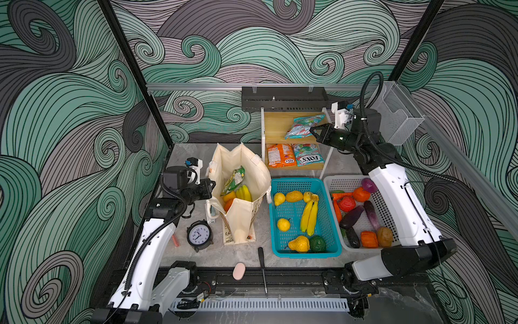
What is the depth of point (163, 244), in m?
0.470
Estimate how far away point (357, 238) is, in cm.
82.3
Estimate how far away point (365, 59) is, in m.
0.880
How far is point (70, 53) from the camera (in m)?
0.599
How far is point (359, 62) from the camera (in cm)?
89.6
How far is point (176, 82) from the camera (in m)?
0.963
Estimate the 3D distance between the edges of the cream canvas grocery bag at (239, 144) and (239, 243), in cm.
42.8
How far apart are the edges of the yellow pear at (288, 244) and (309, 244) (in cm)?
8.5
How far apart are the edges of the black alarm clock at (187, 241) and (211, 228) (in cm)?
10.8
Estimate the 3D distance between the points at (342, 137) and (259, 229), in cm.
54.7
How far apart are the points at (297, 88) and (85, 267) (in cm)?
108.6
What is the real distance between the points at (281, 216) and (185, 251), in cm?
44.8
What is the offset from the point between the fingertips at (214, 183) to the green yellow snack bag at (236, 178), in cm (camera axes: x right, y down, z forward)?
6.6, -0.3, 18.2
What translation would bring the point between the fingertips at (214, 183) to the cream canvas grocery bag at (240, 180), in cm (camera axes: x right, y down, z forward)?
8.3, 0.8, 19.7
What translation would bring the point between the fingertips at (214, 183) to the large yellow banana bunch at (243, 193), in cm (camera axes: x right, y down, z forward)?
10.2, 6.6, 16.8
